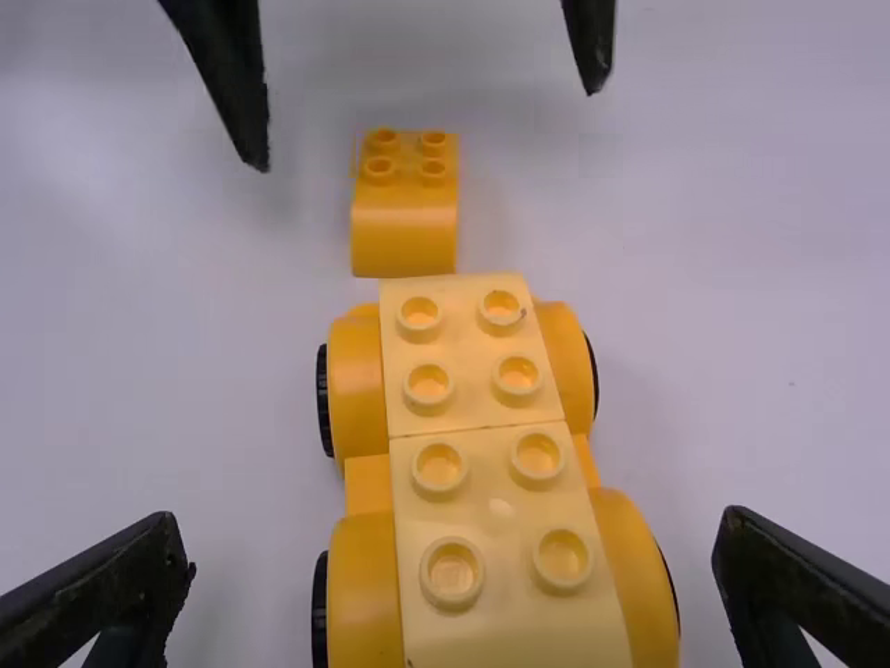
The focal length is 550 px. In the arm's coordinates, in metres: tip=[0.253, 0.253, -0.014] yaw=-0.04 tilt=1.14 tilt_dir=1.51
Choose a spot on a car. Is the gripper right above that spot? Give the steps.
Car: at (480, 475)
Where the gripper would land: (450, 540)
Offset right in the image ~ 0.005 m
Offset up in the image ~ 0.007 m
Image right, in the arm's axes = (cos(yaw), sin(yaw)) = (cos(-0.04), sin(-0.04)) = (0.999, -0.040)
Image up, in the arm's axes = (-sin(yaw), cos(yaw)) = (0.040, 0.999)
Move = offset right * image right + offset up * image up = 0.005 * (0.999, -0.040) + 0.007 * (0.040, 0.999) = (0.005, 0.007) m
New position = tip + move = (0.253, 0.253) + (0.005, 0.007) = (0.258, 0.260) m
Length of the move = sqrt(0.005**2 + 0.007**2) = 0.009 m
Lined up (within 0.02 m)? 0.009 < 0.02, so yes
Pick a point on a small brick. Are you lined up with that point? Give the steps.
Small brick: at (405, 209)
Where the gripper would land: (450, 540)
Offset right in the image ~ -0.012 m
Offset up in the image ~ 0.098 m
Image right, in the arm's axes = (cos(yaw), sin(yaw)) = (cos(-0.04), sin(-0.04)) = (0.999, -0.040)
Image up, in the arm's axes = (-sin(yaw), cos(yaw)) = (0.040, 0.999)
Move = offset right * image right + offset up * image up = -0.012 * (0.999, -0.040) + 0.098 * (0.040, 0.999) = (-0.008, 0.098) m
New position = tip + move = (0.253, 0.253) + (-0.008, 0.098) = (0.245, 0.351) m
Length of the move = sqrt((-0.008)**2 + 0.098**2) = 0.098 m
Lined up (within 0.02 m)? 0.098 >= 0.02, so no
